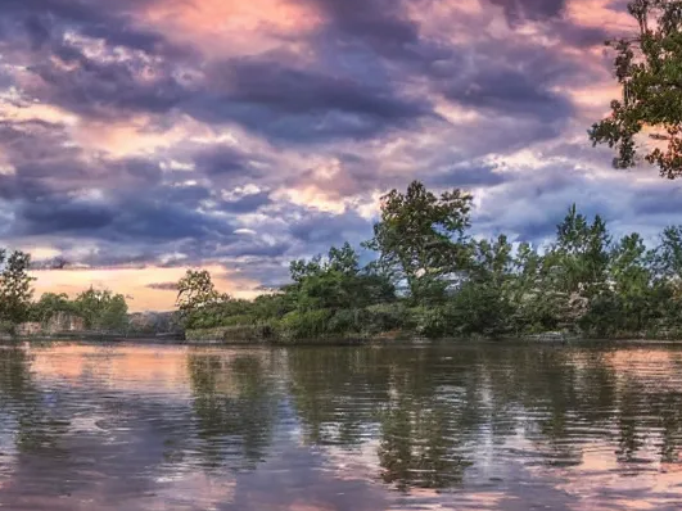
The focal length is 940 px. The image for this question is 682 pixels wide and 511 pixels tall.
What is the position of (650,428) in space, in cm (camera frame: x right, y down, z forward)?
(544, 304, 1616)

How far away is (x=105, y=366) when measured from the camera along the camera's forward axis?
38.5 metres

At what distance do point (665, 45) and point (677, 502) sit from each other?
344 inches

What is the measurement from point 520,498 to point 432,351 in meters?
43.8

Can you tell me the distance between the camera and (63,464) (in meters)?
13.2

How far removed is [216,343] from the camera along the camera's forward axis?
71.8 m

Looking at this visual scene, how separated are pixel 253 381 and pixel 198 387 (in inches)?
84.4

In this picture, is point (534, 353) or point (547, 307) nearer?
point (534, 353)

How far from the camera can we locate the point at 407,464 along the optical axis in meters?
12.8

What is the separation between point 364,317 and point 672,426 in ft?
205

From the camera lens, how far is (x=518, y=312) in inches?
3091

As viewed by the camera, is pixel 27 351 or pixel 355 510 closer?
pixel 355 510

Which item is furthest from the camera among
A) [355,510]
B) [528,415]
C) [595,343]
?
[595,343]

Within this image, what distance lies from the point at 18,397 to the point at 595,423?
14.1 meters

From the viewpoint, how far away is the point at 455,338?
76.6 m

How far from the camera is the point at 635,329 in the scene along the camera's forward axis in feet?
255

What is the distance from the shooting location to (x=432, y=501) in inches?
408

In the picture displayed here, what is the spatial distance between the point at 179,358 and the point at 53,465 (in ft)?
105

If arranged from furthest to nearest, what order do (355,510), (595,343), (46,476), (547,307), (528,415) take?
1. (547,307)
2. (595,343)
3. (528,415)
4. (46,476)
5. (355,510)

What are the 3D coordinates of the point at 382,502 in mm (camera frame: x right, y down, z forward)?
(458, 2717, 10356)

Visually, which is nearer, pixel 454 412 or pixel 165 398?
pixel 454 412

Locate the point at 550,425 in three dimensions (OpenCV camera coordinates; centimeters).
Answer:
(380, 309, 1682)

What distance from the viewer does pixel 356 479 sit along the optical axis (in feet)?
38.5
